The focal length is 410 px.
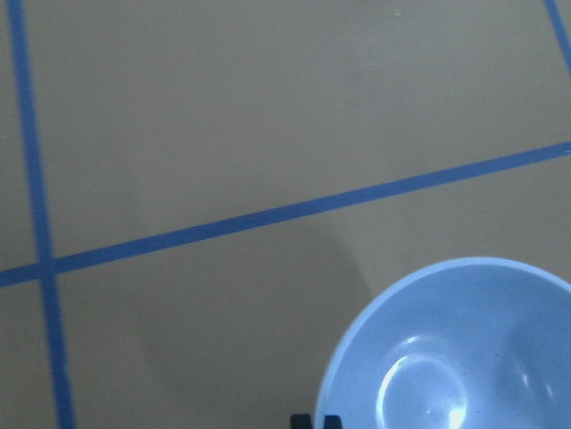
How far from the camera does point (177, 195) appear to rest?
0.897ft

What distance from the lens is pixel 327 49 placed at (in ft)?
0.990

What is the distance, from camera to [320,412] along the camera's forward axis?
0.567 feet

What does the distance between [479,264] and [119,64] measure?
25.4 cm

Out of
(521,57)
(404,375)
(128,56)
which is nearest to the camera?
(404,375)

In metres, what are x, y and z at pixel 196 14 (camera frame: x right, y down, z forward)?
(-0.063, -0.143, 0.294)

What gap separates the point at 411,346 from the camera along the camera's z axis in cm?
20.8

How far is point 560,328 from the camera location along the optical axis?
7.22 inches

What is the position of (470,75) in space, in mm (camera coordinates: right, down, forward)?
(139, -106, 311)

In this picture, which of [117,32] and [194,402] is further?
[117,32]

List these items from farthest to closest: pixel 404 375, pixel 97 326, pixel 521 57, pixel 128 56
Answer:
1. pixel 521 57
2. pixel 128 56
3. pixel 97 326
4. pixel 404 375

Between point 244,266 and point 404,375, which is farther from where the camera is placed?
point 244,266

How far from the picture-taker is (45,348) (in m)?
0.250

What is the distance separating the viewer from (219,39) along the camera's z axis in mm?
293

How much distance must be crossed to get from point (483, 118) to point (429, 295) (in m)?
0.179

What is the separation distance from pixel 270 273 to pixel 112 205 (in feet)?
0.364

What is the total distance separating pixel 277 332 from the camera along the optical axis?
0.879 ft

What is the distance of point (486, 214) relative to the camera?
11.66 inches

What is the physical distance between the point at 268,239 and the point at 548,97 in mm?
241

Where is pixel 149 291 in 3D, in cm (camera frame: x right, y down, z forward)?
(-8.6, 4.8, 26.3)

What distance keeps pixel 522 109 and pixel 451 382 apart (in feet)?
0.708

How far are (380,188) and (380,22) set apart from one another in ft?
0.415

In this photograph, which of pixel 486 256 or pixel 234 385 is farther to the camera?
pixel 486 256
